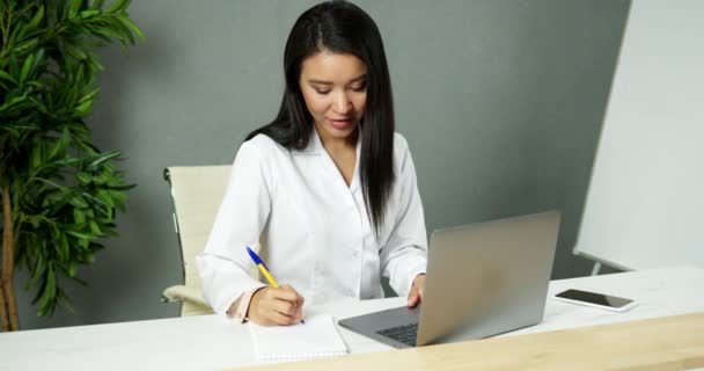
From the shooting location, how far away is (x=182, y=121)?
305 cm

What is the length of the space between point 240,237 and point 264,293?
25 centimetres

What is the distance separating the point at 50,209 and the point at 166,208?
2.52 ft

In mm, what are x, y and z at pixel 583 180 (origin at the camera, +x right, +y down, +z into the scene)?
(1359, -31, 4176)

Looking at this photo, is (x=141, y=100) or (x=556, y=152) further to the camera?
(x=556, y=152)

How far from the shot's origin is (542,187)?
13.3 ft

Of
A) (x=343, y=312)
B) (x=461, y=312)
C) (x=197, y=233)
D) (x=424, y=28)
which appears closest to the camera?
(x=461, y=312)

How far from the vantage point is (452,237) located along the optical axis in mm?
1187

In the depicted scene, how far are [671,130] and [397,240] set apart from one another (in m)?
1.52

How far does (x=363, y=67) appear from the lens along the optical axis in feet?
5.53

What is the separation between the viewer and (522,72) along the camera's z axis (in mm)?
3830

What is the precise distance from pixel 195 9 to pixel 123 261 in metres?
1.11

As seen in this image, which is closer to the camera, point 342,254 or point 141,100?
point 342,254

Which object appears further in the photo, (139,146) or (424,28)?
(424,28)

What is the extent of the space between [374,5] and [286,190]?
5.93ft

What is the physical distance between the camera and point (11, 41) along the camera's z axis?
2221mm

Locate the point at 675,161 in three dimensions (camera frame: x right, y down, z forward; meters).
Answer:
(1.30, -0.10, 2.86)

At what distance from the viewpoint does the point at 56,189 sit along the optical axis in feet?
8.18

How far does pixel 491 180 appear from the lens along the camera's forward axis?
12.8 feet

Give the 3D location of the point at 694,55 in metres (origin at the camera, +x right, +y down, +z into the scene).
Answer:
(1.35, -0.51, 2.80)

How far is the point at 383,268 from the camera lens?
1.98m

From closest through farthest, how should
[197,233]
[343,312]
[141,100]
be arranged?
[343,312] < [197,233] < [141,100]

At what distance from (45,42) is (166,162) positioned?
79 cm
